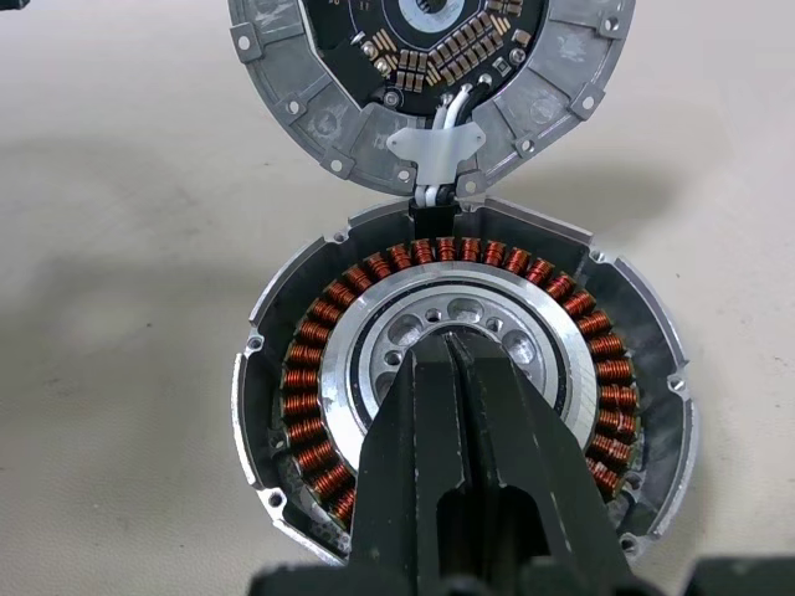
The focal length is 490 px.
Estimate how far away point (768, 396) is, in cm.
12.0
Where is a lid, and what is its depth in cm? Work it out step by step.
Location: (352, 73)
Edges: (263, 98), (601, 98)
Apparent span = 601 − 263 = 338 px
True span ≈ 7.8 cm
Distance from the camera = focal length × true span ÷ apparent span = 490 × 7.8 ÷ 338 = 11.3 cm
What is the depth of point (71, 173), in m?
0.176
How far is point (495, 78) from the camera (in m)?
0.115
